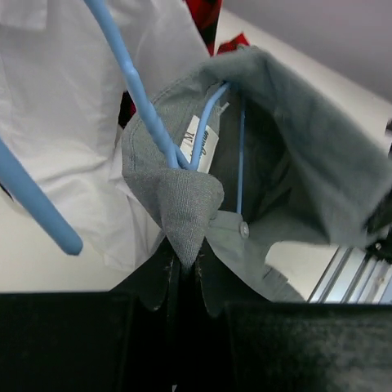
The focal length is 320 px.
Q: Does the camera see the surface at (132, 239) from a shorter distance than the surface at (371, 153)?
A: nope
Q: Does the camera see the surface at (261, 32) from a shorter distance than the surface at (136, 201)?
A: nope
Q: Does the camera see the surface at (64, 11) from a shorter distance than the surface at (359, 280)?
A: yep
Q: How far is the surface at (24, 159) from me, looking through this camera?
A: 48.9 cm
Q: Using depth, how far is the surface at (136, 201) from the surface at (261, 32)?
A: 53.9 cm
Q: The surface at (371, 153) from the surface at (359, 280), distance?
A: 41.2 cm
